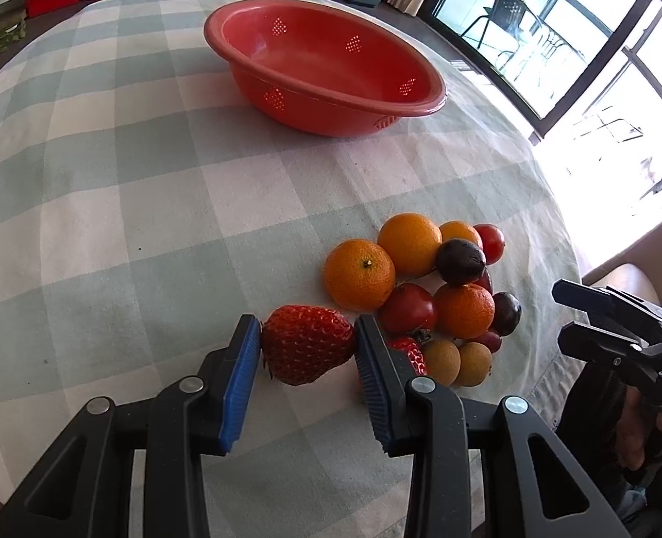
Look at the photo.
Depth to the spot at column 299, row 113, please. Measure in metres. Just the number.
0.185
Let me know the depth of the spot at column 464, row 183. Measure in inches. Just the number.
10.5
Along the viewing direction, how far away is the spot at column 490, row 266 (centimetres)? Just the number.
23.4
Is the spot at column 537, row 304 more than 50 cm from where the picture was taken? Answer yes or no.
No.
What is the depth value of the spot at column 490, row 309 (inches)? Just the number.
6.7
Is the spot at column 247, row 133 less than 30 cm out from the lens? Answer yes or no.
Yes.
